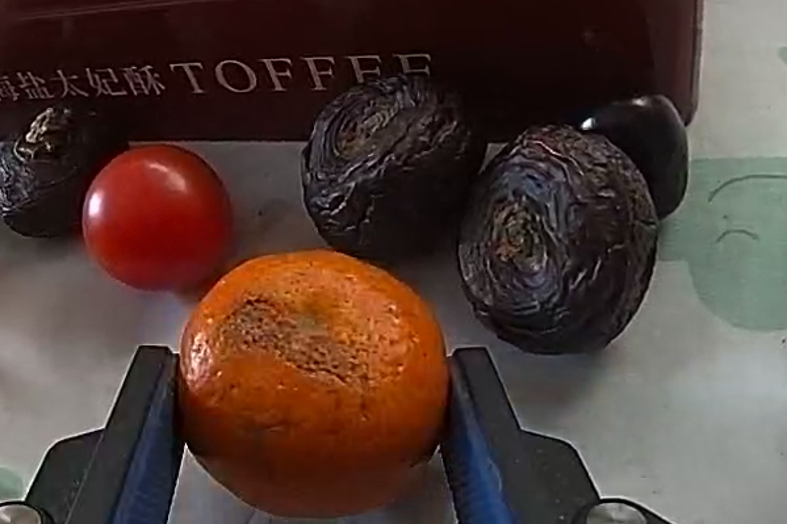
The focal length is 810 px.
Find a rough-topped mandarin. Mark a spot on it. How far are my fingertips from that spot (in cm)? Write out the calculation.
Where the fingertips would meet: at (319, 389), depth ≈ 12.9 cm
Rough-topped mandarin: at (314, 378), depth ≈ 10.6 cm
Ahead = object depth − fingertip depth = 10.6 − 12.9 = -2.3 cm
Right of the fingertips ≈ -0.1 cm
Down from the fingertips ≈ -0.8 cm
Straight-line distance = √(ahead² + right² + down²) = √((-2.3)² + (-0.1)² + (-0.8)²) = 2.4 cm
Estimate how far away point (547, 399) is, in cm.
13.1
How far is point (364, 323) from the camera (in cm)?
11.2
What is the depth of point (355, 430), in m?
0.104
